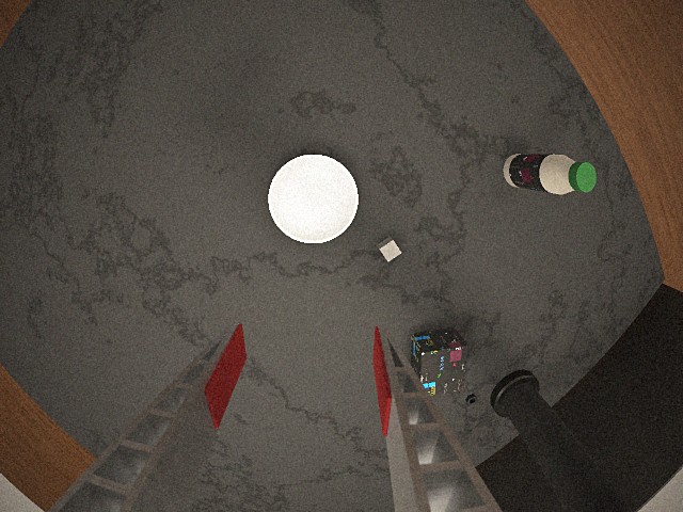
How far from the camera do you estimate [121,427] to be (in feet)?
1.56

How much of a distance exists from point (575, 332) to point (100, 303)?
30.19 inches

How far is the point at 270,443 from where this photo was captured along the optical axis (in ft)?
1.61

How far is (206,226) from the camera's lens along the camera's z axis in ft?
1.29

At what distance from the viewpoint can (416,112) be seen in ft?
1.23

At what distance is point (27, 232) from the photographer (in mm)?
373

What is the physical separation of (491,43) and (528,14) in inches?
3.64

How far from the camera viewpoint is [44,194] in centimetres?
36.2

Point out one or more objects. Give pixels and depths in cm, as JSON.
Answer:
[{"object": "nut", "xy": [473, 399], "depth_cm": 48.9}, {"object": "bottle", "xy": [549, 173], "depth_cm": 30.2}, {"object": "box", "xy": [439, 360], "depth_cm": 40.2}, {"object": "bowl", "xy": [313, 198], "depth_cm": 39.0}, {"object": "block", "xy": [388, 249], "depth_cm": 39.5}]

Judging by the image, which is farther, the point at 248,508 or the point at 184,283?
the point at 248,508

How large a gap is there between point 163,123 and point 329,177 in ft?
0.72

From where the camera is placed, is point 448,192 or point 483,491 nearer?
point 483,491

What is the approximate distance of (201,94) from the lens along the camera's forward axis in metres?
0.35

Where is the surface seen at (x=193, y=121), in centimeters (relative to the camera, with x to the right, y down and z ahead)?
(-17.9, -16.3, 35.9)

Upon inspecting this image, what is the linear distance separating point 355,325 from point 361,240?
11.5 cm

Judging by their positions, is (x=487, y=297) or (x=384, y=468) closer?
(x=487, y=297)

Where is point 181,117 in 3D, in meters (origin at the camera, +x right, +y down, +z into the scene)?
(-0.195, -0.169, 0.357)

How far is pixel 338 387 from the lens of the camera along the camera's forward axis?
1.529 feet
